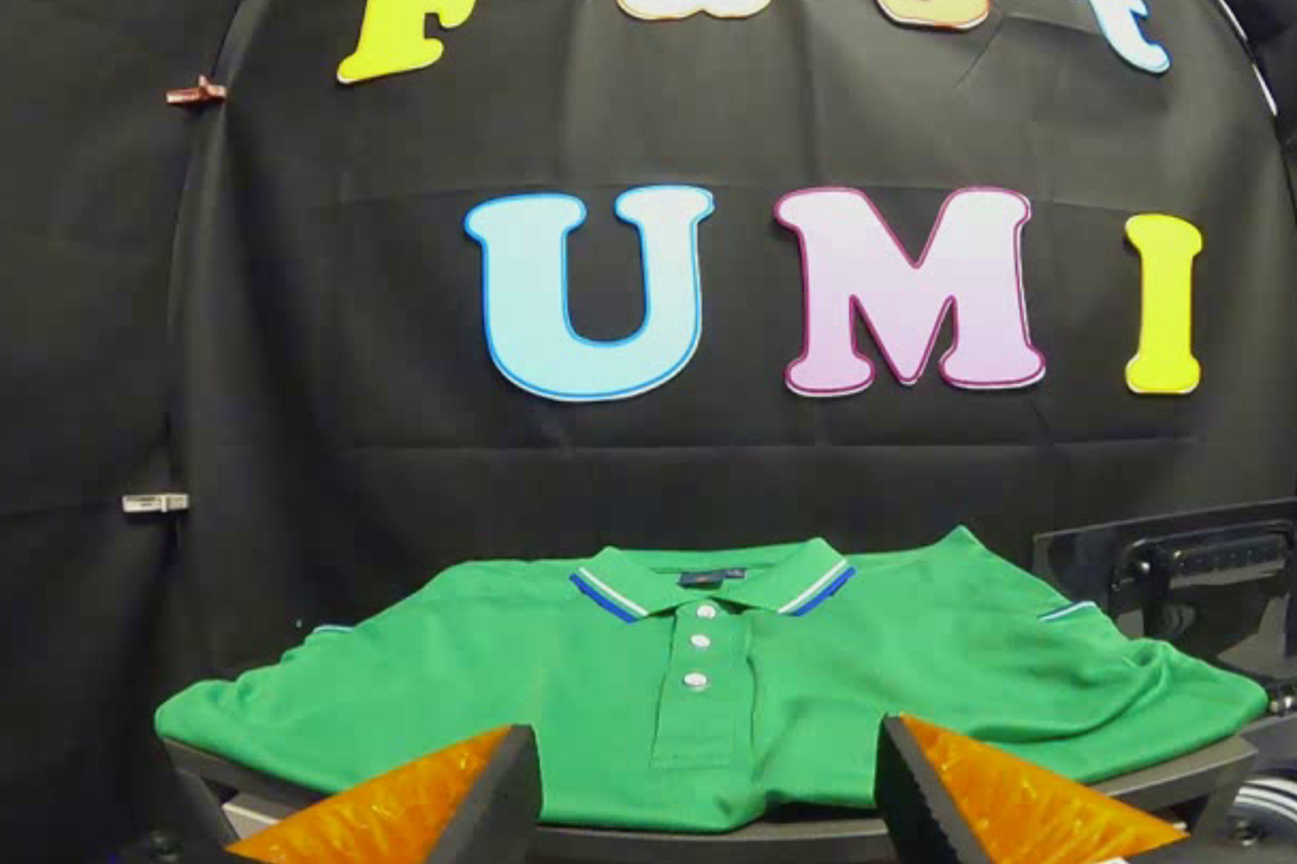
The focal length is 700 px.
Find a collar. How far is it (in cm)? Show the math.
Location: (794, 574)
Opposite edges: (579, 588), (852, 574)
Apparent size = sqrt((852 - 579)^2 + (588 - 574)^2) = 273 px
True size ≈ 15.7 cm
Depth = focal length * true size / apparent size = 700 * 15.7 / 273 = 40.3 cm
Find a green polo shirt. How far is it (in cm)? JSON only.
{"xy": [700, 670], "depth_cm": 27.7}
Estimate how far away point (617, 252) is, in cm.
88.3
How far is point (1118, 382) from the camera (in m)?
0.914
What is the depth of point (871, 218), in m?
0.899
